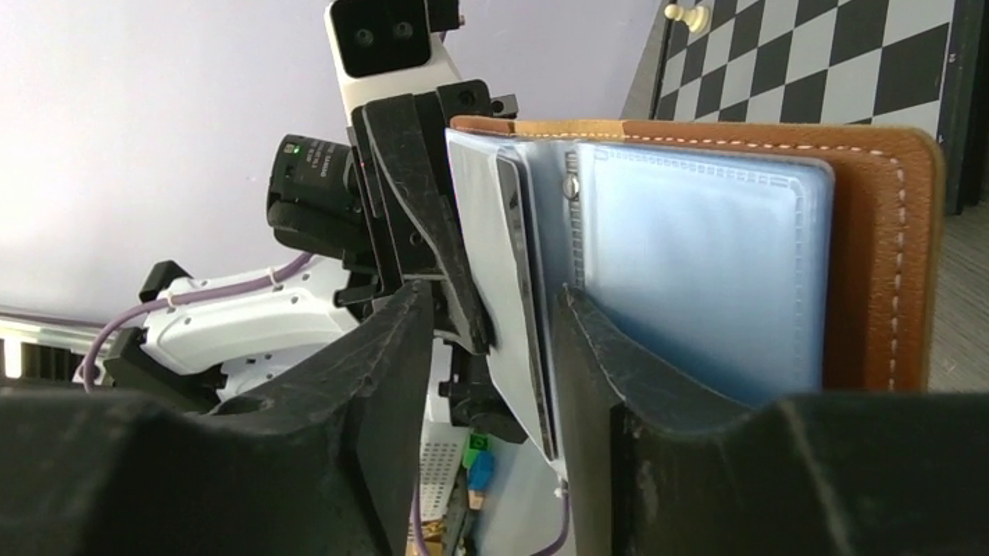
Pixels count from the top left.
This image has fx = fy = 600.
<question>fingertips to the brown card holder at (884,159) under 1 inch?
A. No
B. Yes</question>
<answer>A</answer>
